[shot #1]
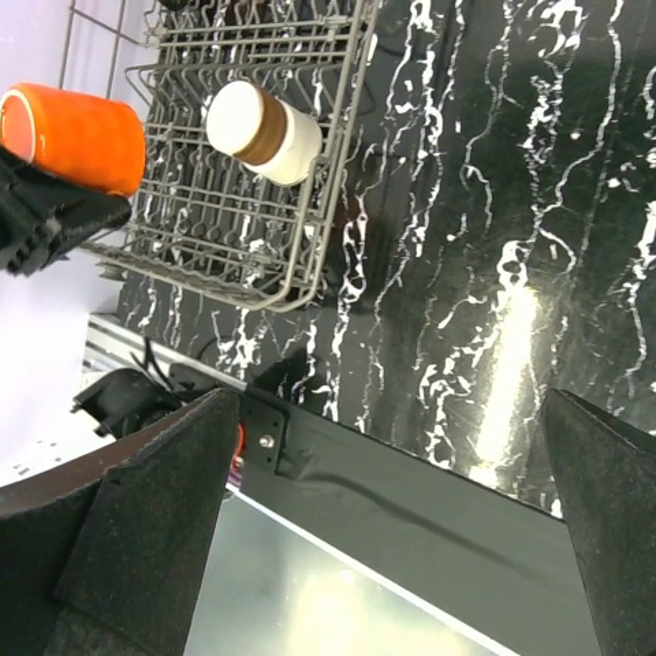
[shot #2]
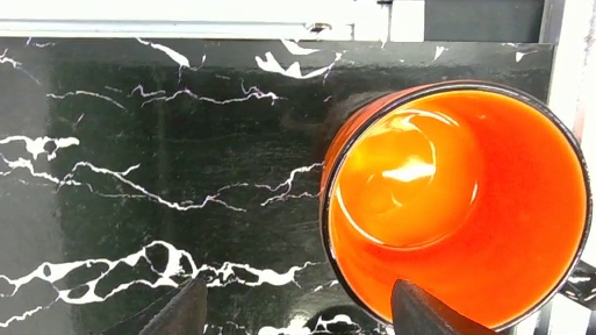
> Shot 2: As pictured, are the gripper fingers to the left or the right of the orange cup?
left
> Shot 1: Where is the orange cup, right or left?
left
